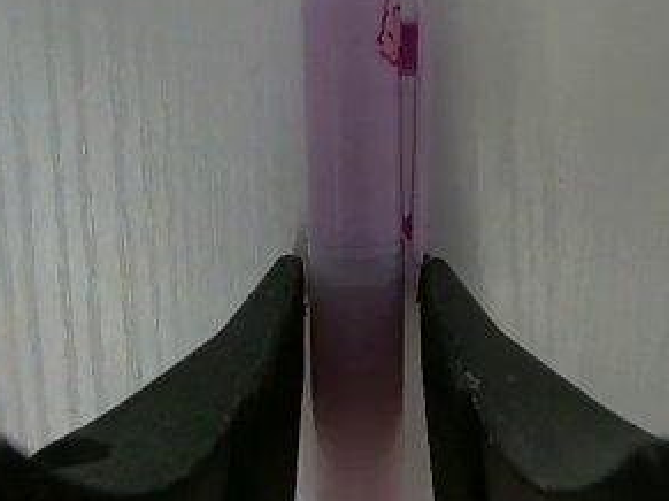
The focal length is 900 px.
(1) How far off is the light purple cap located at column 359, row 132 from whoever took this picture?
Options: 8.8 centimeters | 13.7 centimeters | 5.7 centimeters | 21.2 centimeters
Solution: 13.7 centimeters
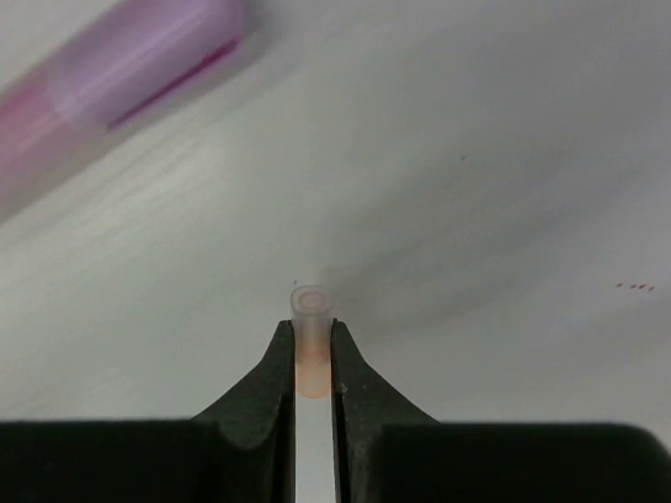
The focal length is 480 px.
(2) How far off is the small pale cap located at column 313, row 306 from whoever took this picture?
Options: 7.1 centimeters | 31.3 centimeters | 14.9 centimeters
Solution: 14.9 centimeters
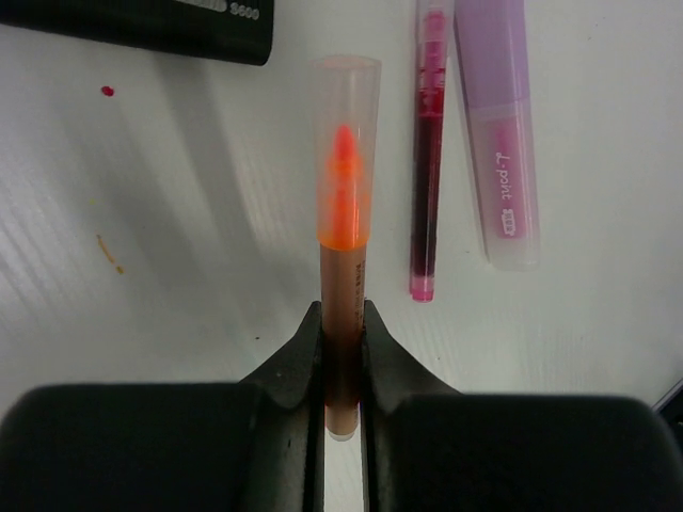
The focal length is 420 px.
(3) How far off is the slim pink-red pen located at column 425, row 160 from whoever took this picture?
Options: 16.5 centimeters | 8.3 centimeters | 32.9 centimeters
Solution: 16.5 centimeters
